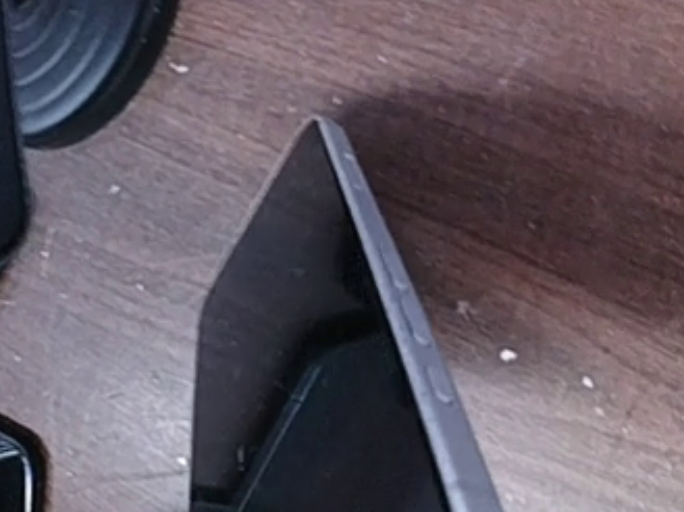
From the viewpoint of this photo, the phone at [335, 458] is 0.098 meters away.
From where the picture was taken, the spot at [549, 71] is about 0.170 meters away.
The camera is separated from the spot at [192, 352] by 0.213 meters.
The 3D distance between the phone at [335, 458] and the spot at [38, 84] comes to 0.179 meters.
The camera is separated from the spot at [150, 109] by 0.218 meters.
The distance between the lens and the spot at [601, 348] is 0.166 meters.
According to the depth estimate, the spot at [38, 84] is 0.218 meters from the camera.
